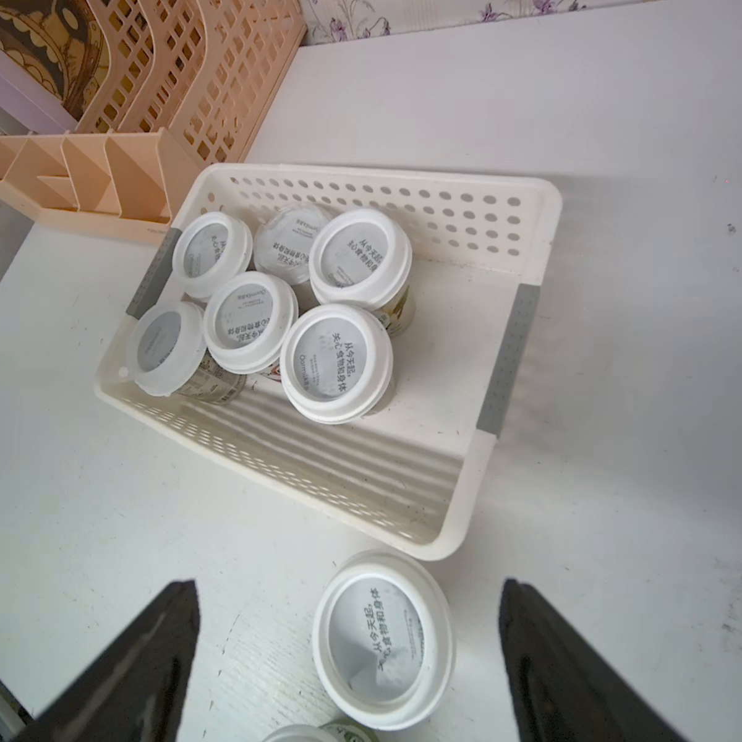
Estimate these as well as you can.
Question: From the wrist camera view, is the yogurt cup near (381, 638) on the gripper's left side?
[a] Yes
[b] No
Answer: b

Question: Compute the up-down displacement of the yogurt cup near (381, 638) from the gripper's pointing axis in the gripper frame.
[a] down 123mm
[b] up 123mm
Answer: a

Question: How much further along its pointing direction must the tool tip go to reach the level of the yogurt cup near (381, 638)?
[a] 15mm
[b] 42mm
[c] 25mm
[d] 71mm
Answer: d

